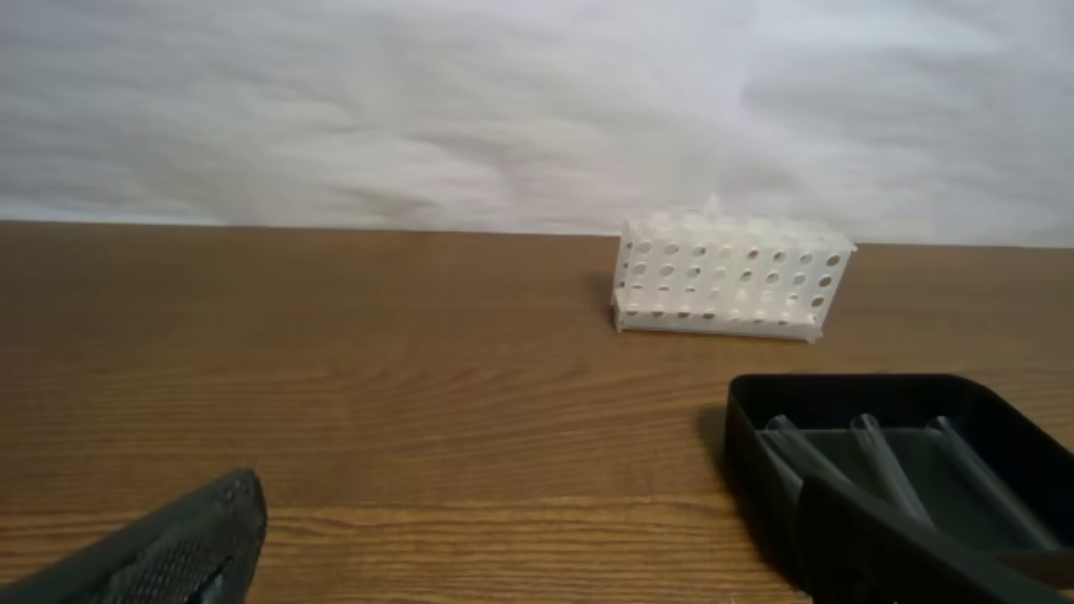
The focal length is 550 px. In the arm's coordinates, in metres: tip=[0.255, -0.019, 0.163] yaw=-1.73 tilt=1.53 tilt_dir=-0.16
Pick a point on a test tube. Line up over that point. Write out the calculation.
Test tube: pixel (866, 430)
Going straight down, the gripper lands: below the picture
Error right in the picture ≈ 0.229 m
Error up in the picture ≈ 0.227 m
Picture right, in the arm's axes = (cos(yaw), sin(yaw)) = (cos(-1.73), sin(-1.73)) = (-0.159, -0.987)
Picture up, in the arm's axes = (-sin(yaw), cos(yaw)) = (0.987, -0.159)
Move = error right * picture right + error up * picture up = 0.229 * (-0.159, -0.987) + 0.227 * (0.987, -0.159) = (0.188, -0.262) m
Target = tip + move = (0.255, -0.019) + (0.188, -0.262) = (0.443, -0.281) m
Length of the move = sqrt(0.188^2 + (-0.262)^2) = 0.322 m
Already lined up (within 0.02 m)? 0.322 >= 0.02, so no
